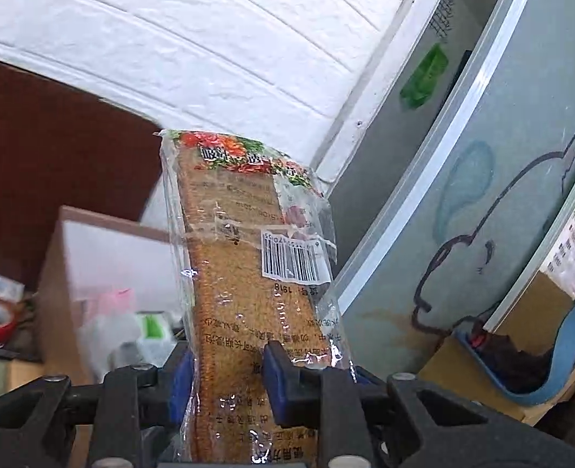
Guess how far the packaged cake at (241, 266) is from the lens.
16.6 cm
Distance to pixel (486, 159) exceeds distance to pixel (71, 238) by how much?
34.0 cm
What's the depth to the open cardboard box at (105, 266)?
40.0 cm
